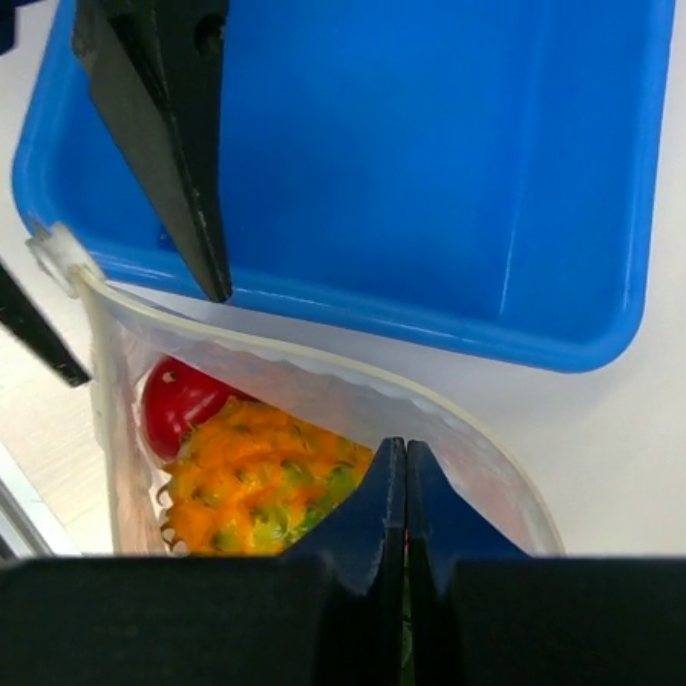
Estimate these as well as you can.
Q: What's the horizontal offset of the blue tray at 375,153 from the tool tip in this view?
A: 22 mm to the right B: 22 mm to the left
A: B
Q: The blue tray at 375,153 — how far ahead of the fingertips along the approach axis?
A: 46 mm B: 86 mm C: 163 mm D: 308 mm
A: D
